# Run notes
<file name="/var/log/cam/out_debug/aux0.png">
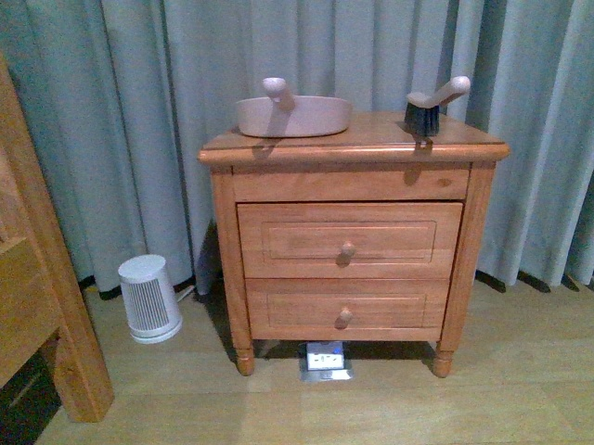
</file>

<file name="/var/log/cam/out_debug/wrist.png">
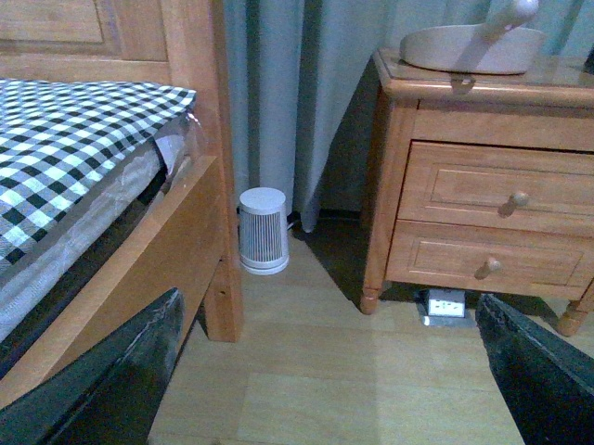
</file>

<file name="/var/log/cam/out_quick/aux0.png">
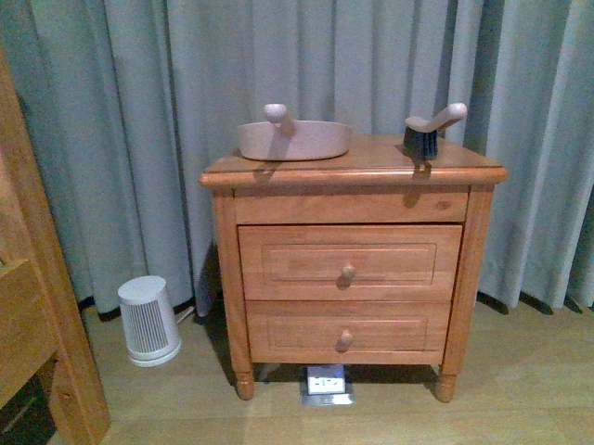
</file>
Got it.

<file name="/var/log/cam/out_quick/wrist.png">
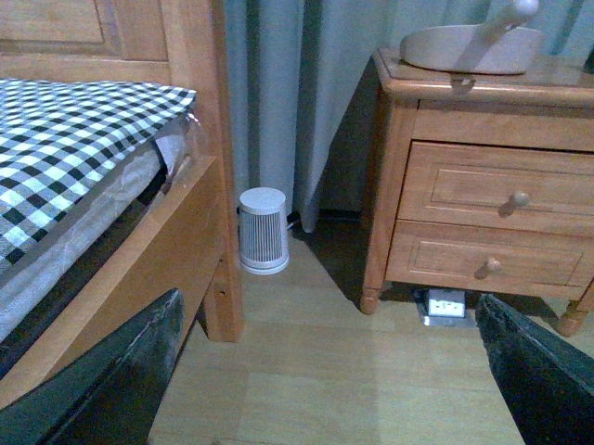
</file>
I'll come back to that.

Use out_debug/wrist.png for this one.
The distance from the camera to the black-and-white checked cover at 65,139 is 29.4 centimeters.
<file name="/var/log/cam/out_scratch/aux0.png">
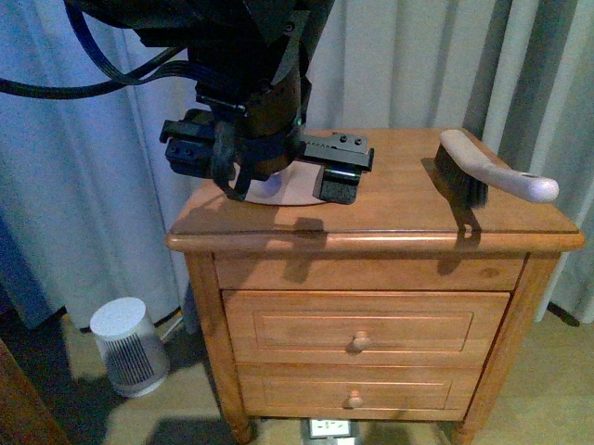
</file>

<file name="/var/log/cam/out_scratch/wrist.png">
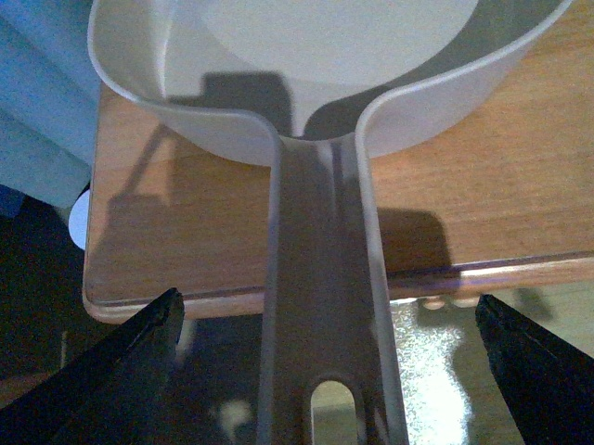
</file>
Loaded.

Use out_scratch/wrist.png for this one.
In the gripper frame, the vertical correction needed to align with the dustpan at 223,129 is 3.2 centimeters up.
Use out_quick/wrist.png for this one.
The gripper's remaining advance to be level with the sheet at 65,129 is 23.0 centimeters.
